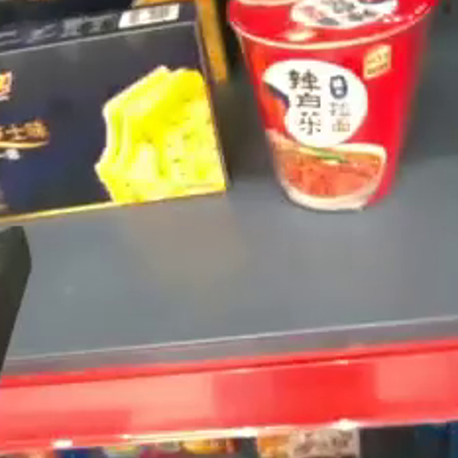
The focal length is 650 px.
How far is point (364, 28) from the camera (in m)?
0.281
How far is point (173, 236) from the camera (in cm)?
36.1
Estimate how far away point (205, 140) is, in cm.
35.9
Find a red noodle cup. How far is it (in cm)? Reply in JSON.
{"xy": [329, 16], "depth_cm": 29.6}
